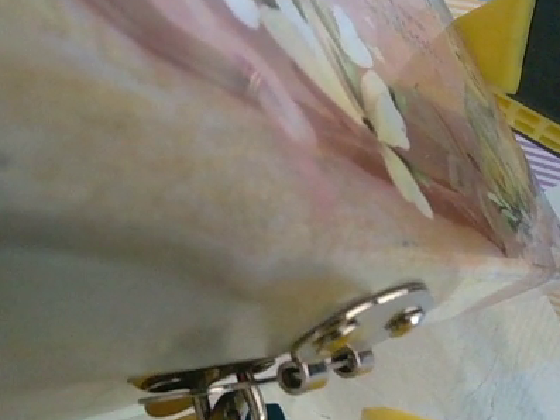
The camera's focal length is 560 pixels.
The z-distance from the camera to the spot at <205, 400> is 7.6 cm.
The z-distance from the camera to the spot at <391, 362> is 22.4 cm.
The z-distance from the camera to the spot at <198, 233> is 5.4 cm.
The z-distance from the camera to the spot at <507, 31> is 16.9 cm.
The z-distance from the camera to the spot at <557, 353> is 47.6 cm.
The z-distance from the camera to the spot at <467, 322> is 32.4 cm.
